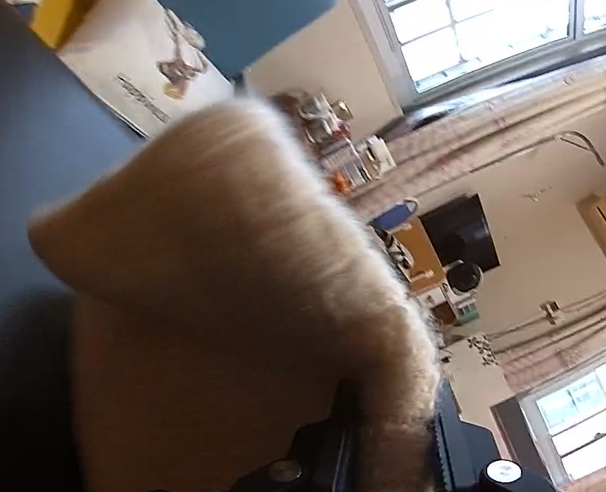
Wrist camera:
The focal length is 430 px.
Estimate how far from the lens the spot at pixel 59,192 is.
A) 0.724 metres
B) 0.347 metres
B
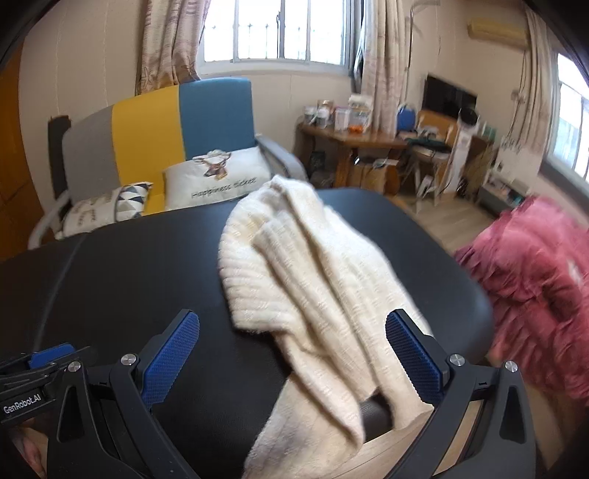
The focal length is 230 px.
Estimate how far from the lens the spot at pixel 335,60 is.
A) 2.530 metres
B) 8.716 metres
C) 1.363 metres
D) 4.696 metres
C
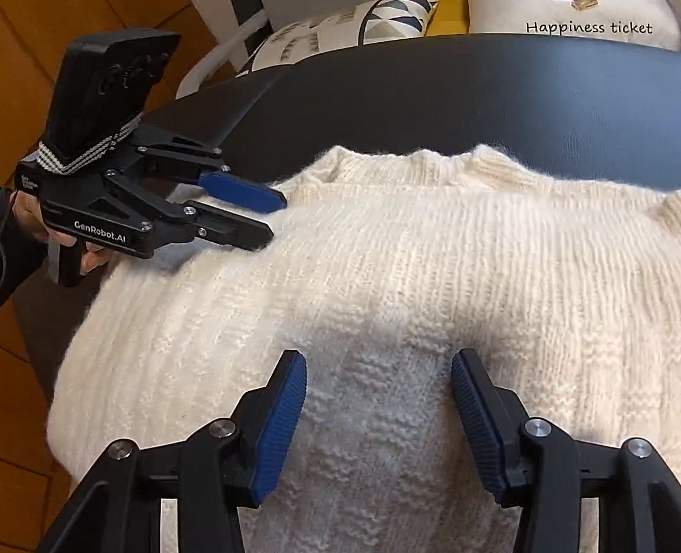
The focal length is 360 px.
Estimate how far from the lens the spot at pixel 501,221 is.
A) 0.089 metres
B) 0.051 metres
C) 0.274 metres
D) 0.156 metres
D
